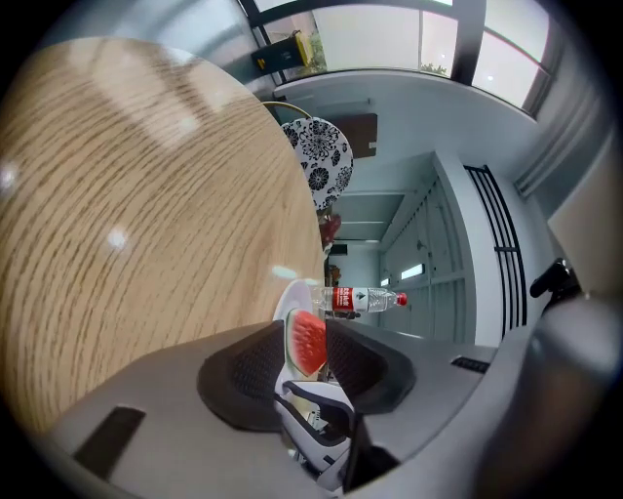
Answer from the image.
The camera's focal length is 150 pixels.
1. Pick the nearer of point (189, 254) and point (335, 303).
point (189, 254)
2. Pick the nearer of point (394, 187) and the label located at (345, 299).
label located at (345, 299)
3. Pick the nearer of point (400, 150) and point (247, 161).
point (247, 161)
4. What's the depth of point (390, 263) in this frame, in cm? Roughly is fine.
409
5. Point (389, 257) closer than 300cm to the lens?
no
